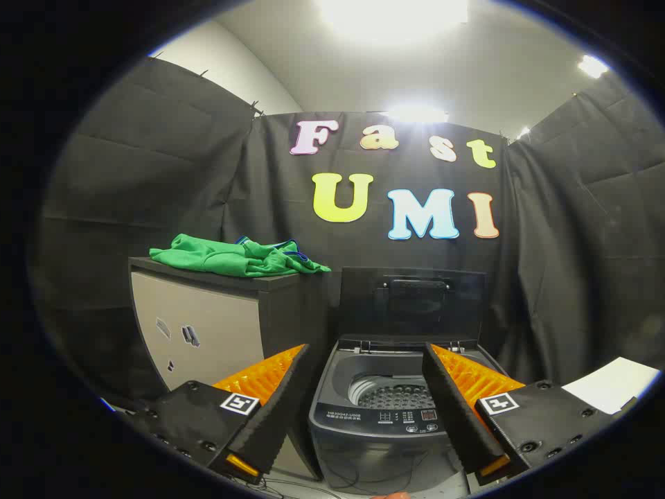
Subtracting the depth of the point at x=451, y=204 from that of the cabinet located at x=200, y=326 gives -767 millimetres.
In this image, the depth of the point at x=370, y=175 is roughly 1175 millimetres.
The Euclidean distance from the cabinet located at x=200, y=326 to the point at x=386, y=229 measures 966 millimetres.
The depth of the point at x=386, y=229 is 1097 millimetres.
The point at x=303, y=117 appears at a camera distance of 1247 millimetres.
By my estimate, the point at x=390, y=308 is 503 millimetres from the camera.
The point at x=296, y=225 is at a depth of 1147 millimetres.
